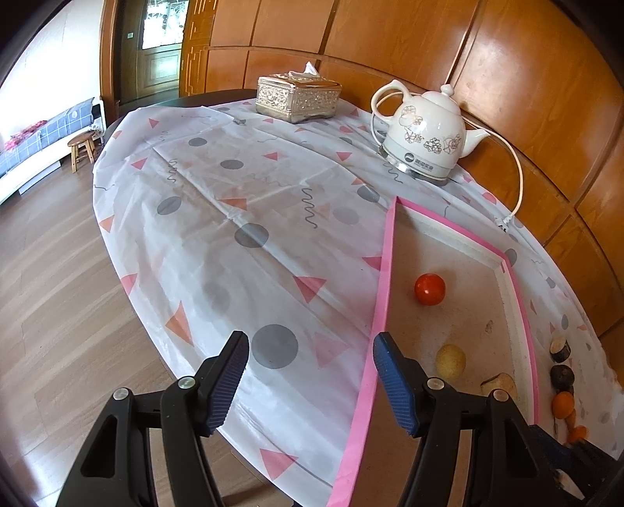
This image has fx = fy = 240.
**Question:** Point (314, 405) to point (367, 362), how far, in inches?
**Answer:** 1.8 inches

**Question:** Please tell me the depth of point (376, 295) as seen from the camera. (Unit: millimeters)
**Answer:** 196 millimeters

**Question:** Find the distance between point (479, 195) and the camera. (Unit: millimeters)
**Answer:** 404 millimeters

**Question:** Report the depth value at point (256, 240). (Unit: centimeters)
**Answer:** 20.3 centimeters

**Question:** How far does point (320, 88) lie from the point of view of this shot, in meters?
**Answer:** 0.398 meters

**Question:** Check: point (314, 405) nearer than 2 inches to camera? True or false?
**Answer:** false

